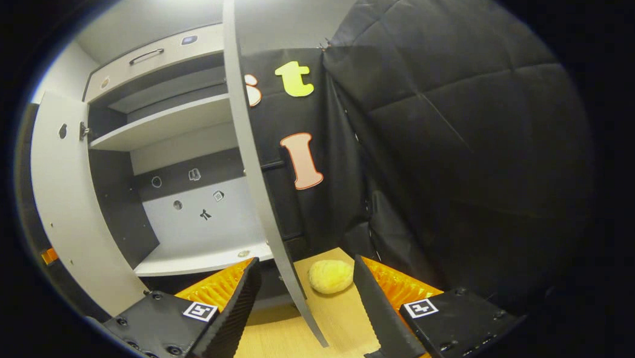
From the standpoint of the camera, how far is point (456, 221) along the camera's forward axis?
1.714 feet

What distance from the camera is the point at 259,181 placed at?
0.17m

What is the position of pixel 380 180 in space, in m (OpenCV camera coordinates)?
(0.321, 0.009, 0.962)

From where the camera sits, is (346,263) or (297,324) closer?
(297,324)

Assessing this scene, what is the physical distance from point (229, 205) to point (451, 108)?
2.516ft

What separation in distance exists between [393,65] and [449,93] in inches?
10.24

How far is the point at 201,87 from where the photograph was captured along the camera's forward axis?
51.3 centimetres

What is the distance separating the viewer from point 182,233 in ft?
1.82

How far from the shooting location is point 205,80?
0.47 metres

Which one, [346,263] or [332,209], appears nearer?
[346,263]

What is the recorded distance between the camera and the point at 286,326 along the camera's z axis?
1.658ft

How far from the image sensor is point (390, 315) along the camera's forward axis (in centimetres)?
6.6

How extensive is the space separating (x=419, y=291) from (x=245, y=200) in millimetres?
648

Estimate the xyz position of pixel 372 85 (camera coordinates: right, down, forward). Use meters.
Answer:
(0.232, -0.433, 0.702)

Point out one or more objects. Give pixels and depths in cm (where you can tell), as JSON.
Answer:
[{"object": "yellow ball", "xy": [331, 276], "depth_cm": 62.5}, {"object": "wooden floor", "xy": [285, 344]}, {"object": "top drawer", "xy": [146, 56]}]

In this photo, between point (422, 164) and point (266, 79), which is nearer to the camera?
point (422, 164)

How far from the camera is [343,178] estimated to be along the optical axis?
106.1 cm

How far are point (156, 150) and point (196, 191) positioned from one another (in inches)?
8.84
